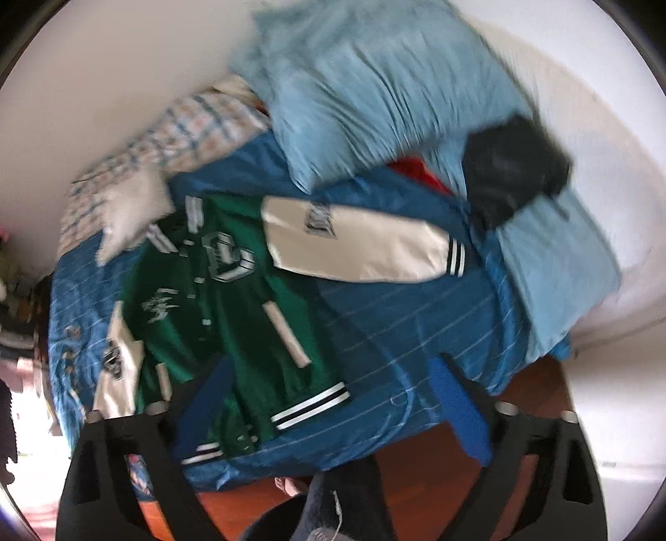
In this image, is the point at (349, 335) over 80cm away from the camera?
no

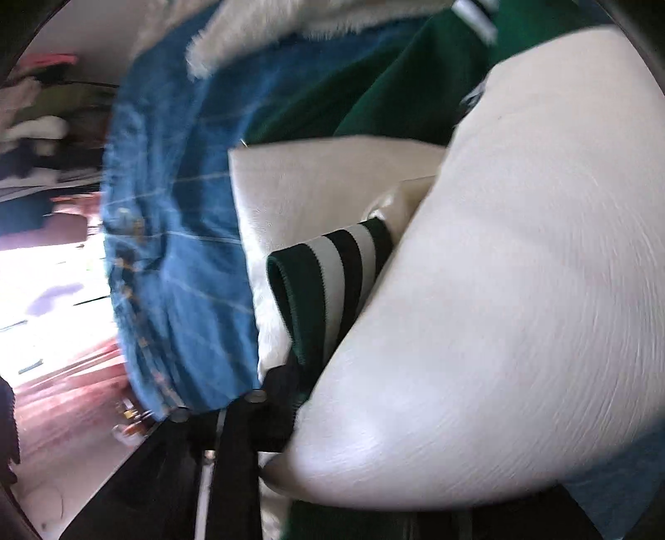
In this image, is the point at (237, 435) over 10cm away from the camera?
no

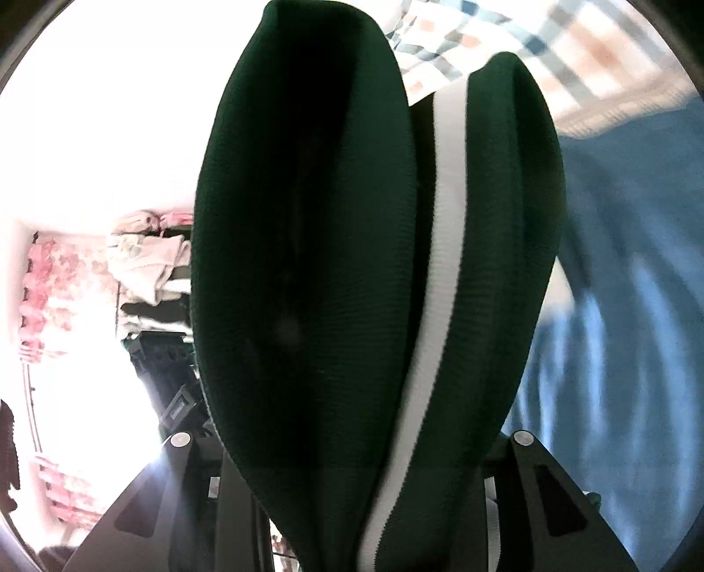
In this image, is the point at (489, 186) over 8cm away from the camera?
no

